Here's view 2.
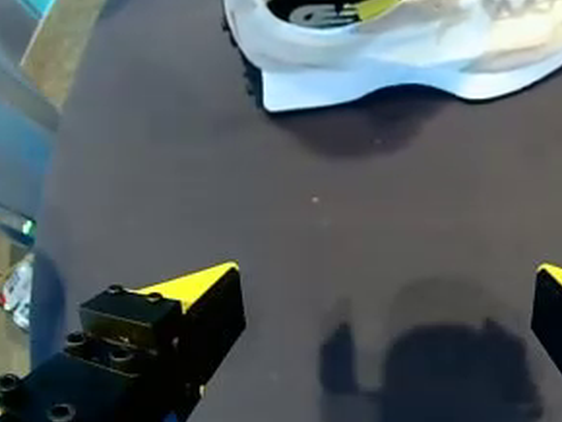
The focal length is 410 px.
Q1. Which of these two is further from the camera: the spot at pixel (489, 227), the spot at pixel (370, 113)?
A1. Of the spot at pixel (489, 227) and the spot at pixel (370, 113), the one sitting further away is the spot at pixel (370, 113).

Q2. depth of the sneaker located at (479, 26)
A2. The estimated depth of the sneaker located at (479, 26) from the camera is 8.2 inches.

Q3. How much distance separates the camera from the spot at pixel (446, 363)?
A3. The spot at pixel (446, 363) sits 9.0 inches from the camera.

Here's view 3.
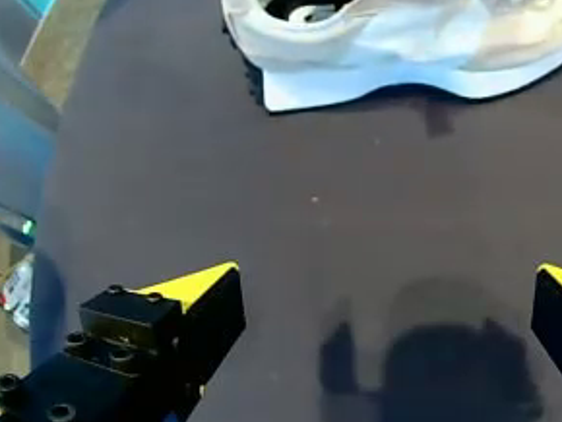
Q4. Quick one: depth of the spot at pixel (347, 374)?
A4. Looking through the camera, the spot at pixel (347, 374) is about 9.8 inches away.

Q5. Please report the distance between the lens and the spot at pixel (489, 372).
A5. From the viewpoint of this photo, the spot at pixel (489, 372) is 8.5 inches away.

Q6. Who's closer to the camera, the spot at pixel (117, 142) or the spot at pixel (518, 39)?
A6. Of the spot at pixel (117, 142) and the spot at pixel (518, 39), nearest the camera position is the spot at pixel (518, 39).

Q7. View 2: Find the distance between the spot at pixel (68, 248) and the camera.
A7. From the lens, the spot at pixel (68, 248) is about 14.4 inches away.

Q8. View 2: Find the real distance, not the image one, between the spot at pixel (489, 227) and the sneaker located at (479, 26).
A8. As the crow flies, the spot at pixel (489, 227) to the sneaker located at (479, 26) is 5.1 inches.

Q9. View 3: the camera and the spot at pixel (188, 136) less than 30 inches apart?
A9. yes

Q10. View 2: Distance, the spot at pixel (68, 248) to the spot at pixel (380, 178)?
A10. In the real scene, the spot at pixel (68, 248) and the spot at pixel (380, 178) are separated by 11.9 inches, point to point.

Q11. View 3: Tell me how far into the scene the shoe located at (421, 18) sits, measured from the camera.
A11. From the lens, the shoe located at (421, 18) is about 8.1 inches away.

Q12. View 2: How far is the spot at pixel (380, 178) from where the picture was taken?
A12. The distance from the camera to the spot at pixel (380, 178) is 10.7 inches.

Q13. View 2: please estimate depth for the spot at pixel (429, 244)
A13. The spot at pixel (429, 244) lies at roughly 9.8 inches from the camera.

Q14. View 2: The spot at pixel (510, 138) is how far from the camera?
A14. Along the camera's viewing axis, the spot at pixel (510, 138) is 9.6 inches out.

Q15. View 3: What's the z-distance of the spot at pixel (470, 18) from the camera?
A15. The spot at pixel (470, 18) is at a depth of 8.0 inches.

